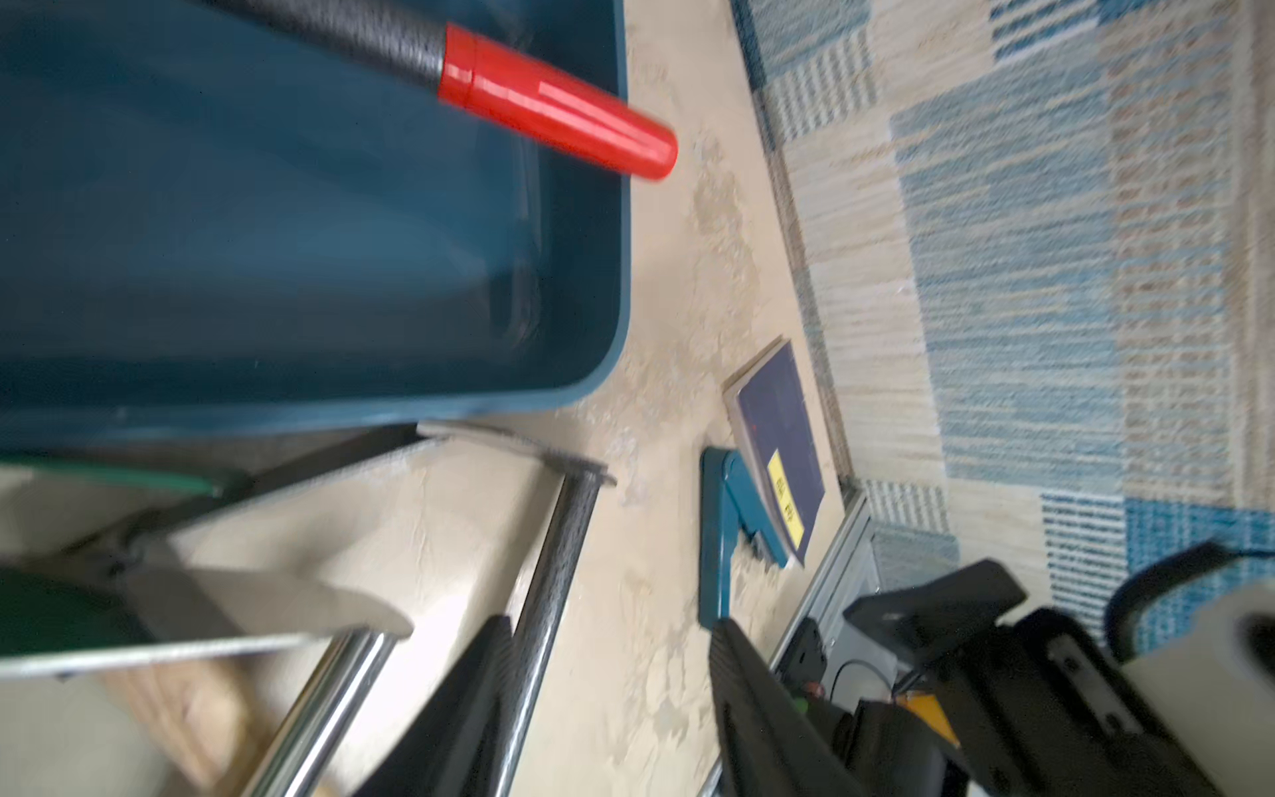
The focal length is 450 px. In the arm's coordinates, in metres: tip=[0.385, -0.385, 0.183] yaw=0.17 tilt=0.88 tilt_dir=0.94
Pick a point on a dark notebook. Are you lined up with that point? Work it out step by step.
Dark notebook: pixel (764, 400)
Where the gripper would land if lowered straight down: (398, 523)
Offset right in the picture ≈ 0.328 m
Offset up in the picture ≈ 0.072 m
Picture right, in the arm's axes = (cos(yaw), sin(yaw)) = (cos(0.17), sin(0.17)) = (0.986, 0.169)
Picture up, in the arm's axes = (-sin(yaw), cos(yaw)) = (-0.169, 0.986)
Move = offset right × picture right + offset up × picture up = 0.328 × (0.986, 0.169) + 0.072 × (-0.169, 0.986) = (0.311, 0.126) m
New position = tip + move = (0.385, -0.385) + (0.311, 0.126) = (0.696, -0.259) m
Length of the move = √(0.311² + 0.126²) = 0.336 m
Lined up (within 0.02 m)? 0.336 ≥ 0.02, so no
